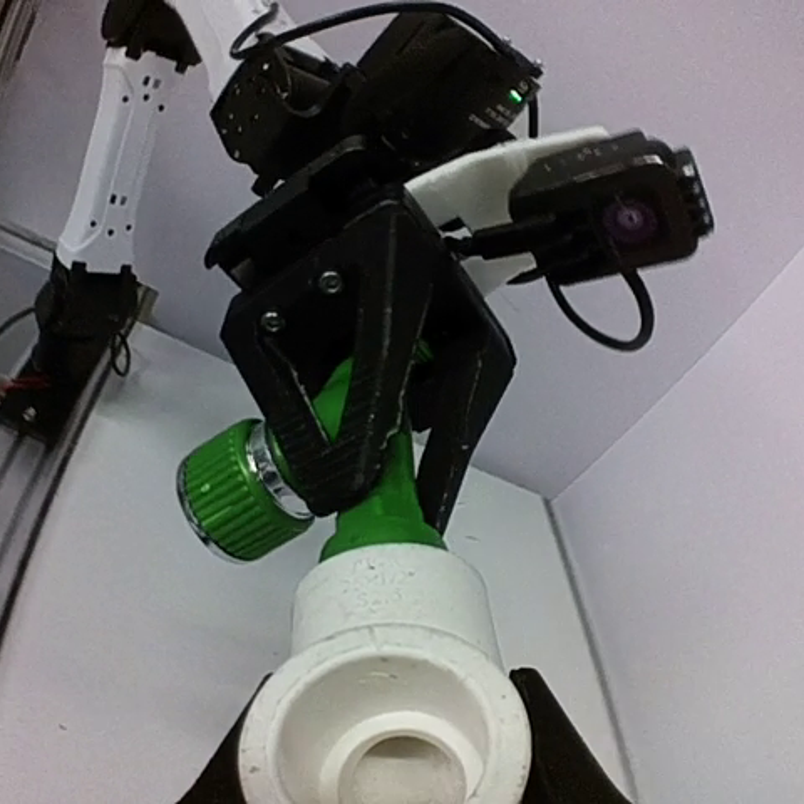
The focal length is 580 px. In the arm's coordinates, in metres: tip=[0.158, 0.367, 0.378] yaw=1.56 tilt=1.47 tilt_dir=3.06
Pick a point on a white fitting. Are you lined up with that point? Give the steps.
White fitting: at (394, 707)
Spot straight below the gripper: (415, 691)
Error right in the picture ≈ -0.012 m
Error up in the picture ≈ -0.010 m
Picture right, in the arm's axes = (cos(yaw), sin(yaw)) = (cos(1.56), sin(1.56)) = (0.011, 1.000)
Picture up, in the arm's axes = (-sin(yaw), cos(yaw)) = (-1.000, 0.011)
Move = error right * picture right + error up * picture up = -0.012 * (0.011, 1.000) + (-0.010) * (-1.000, 0.011) = (0.010, -0.012) m
Target = tip + move = (0.158, 0.367) + (0.010, -0.012) = (0.168, 0.355) m
Distance to move = sqrt(0.010^2 + (-0.012)^2) = 0.016 m
Lined up (within 0.02 m)? 0.016 < 0.02, so yes
